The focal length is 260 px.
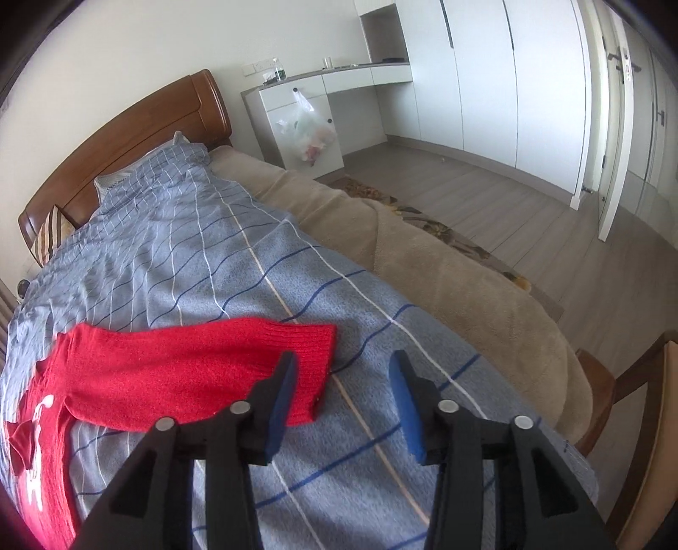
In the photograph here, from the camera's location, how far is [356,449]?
0.10 meters

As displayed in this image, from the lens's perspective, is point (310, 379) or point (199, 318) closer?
point (310, 379)

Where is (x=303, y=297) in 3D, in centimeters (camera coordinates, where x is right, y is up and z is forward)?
(-2.7, -0.4, 18.1)

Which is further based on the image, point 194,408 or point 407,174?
point 407,174

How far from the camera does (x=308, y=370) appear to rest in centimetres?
13.8

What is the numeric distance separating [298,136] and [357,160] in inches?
28.57

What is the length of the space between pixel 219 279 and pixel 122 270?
0.974ft

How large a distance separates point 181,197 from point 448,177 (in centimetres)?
152.8

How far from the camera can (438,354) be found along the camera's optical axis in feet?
0.42

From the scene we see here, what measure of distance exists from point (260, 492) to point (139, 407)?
0.13m

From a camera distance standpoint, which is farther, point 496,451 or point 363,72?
point 363,72

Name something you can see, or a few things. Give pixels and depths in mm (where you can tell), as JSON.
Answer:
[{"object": "headboard", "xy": [127, 140]}, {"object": "outstretched sleeve cuff", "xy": [305, 364], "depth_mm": 142}]

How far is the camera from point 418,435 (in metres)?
0.07

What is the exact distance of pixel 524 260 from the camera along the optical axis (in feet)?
2.90

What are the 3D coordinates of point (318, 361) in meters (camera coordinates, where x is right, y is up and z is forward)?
(-0.013, -0.039, 0.141)

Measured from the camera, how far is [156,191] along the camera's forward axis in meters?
0.79

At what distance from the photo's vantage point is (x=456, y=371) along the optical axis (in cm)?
12.0

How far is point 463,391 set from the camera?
11.0cm
